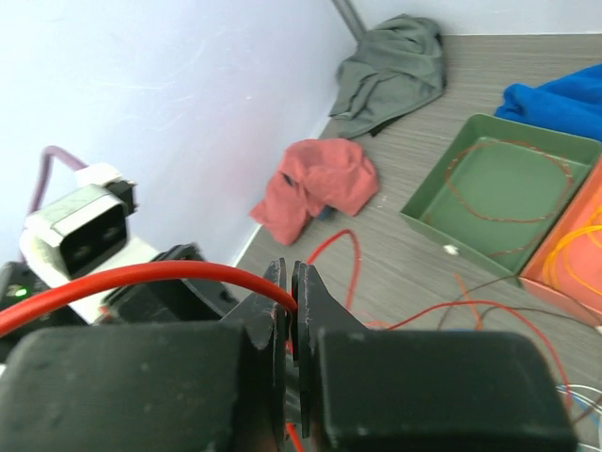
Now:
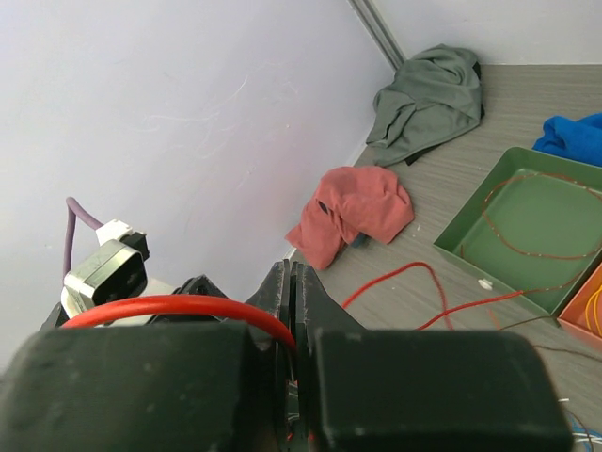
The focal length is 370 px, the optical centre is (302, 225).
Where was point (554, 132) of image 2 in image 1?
[514, 99]
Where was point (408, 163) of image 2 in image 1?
[372, 134]
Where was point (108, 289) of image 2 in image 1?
moved
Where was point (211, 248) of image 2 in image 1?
[171, 226]
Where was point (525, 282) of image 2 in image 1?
[488, 246]
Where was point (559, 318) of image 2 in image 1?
[520, 277]
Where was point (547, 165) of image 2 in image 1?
[508, 131]
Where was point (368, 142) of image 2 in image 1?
[331, 115]
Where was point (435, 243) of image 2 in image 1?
[402, 211]
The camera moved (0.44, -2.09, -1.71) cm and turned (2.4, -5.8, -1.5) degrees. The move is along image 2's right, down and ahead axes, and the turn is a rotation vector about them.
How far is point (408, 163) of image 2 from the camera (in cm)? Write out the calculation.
In image 1: (372, 134)
Lens distortion: small
With the camera's turn undone = (372, 134) rotated by (-2.4, 5.8, 1.5) degrees = (413, 151)
Parallax in y = 151 − 163 = -12 px
Pixels from centre = 151 − 225 = -74 px
Depth = (focal length × move down − pixels from centre × move ahead) ÷ parallax = (370 × (-2.09) − (-74) × (-1.71)) ÷ (-12) = (-773.3 − 126.54) ÷ (-12) = -899.84 ÷ (-12) = 75.0 cm
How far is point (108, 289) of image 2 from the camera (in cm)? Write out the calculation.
In image 1: it moved, so can't triangulate
Estimated depth ≈ 22.8 cm
